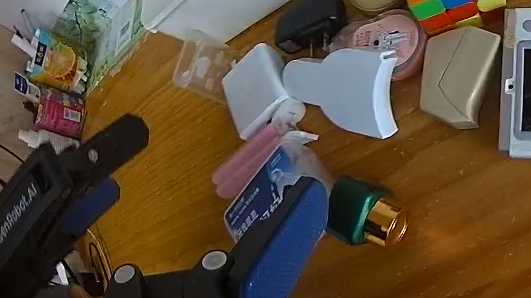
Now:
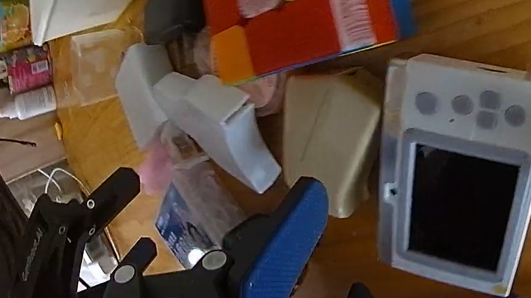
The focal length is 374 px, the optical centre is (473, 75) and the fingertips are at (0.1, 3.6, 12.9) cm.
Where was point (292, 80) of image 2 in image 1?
[431, 39]
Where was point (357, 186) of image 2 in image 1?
[485, 90]
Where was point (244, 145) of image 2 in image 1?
[381, 91]
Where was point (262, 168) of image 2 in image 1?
[387, 117]
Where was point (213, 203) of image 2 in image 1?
[315, 168]
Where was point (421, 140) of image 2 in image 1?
[527, 46]
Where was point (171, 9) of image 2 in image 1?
[318, 11]
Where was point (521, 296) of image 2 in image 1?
out of view
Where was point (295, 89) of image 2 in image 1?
[434, 43]
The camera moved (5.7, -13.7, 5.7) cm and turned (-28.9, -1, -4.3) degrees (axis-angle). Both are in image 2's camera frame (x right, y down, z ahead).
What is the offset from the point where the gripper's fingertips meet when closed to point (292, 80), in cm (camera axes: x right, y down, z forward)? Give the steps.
Same point in image 1: (431, 39)
Lens distortion: large, but it mostly cancels out here
Corrected for the turn = (431, 39) rotated by (28.9, 1, 4.3) degrees = (441, -184)
Disparity in y = -184 - 80 = -264 px
Pixels from centre = -184 - 75 = -259 px
Depth = (focal length * move down - pixels from centre * move ahead) / disparity = (374 * (-13.7) - (-259) * 5.7) / (-264) = (-5123.8 - (-1476.3)) / (-264) = -3647.5 / (-264) = 13.8 cm
Right of the camera ~ -7.3 cm
Down from the camera ~ 0.2 cm
From the fingertips = (right, down, depth) - fingertips = (-7.3, 0.2, 13.8) - (0.1, 3.6, 12.9) = (-7.4, -3.4, 0.9) cm
Between the fingers? no
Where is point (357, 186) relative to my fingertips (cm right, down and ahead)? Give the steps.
Same point in image 1: (485, 90)
Lens distortion: large, but it mostly cancels out here
Corrected for the turn = (485, 90) rotated by (28.9, 1, 4.3) degrees = (500, -111)
Disparity in y = -111 - 186 = -297 px
Pixels from centre = -111 - 75 = -186 px
Depth = (focal length * move down - pixels from centre * move ahead) / disparity = (374 * (-13.7) - (-186) * 5.7) / (-297) = (-5123.8 - (-1060.2)) / (-297) = -4063.6 / (-297) = 13.7 cm
Right of the camera ~ -4.6 cm
Down from the camera ~ 4.4 cm
From the fingertips = (right, down, depth) - fingertips = (-4.6, 4.4, 13.7) - (0.1, 3.6, 12.9) = (-4.7, 0.8, 0.8) cm
Between the fingers? maybe
